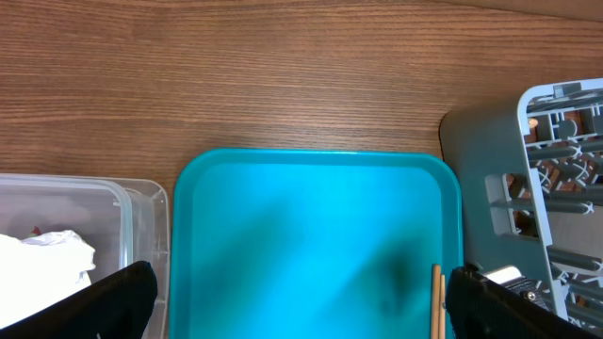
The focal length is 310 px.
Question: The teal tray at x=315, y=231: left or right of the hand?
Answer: right

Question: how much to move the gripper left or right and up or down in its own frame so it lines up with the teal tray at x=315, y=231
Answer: 1.4 cm to the right, 12.7 cm down

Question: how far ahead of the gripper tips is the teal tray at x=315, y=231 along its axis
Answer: 19.0 cm

